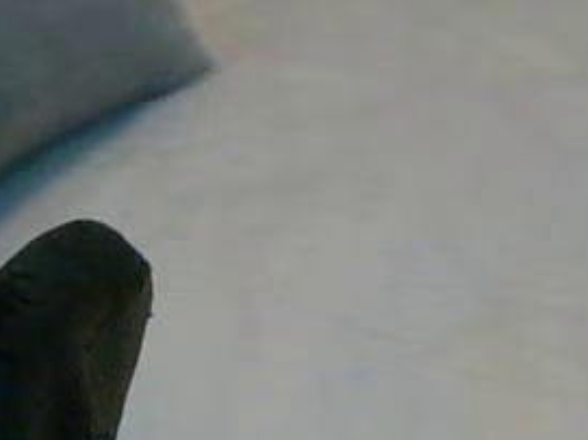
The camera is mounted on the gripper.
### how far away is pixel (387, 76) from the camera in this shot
59.2 centimetres

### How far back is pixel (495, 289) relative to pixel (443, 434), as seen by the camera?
5.9 centimetres

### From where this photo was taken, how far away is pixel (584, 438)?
32.7 centimetres

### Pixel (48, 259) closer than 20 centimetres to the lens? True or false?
true

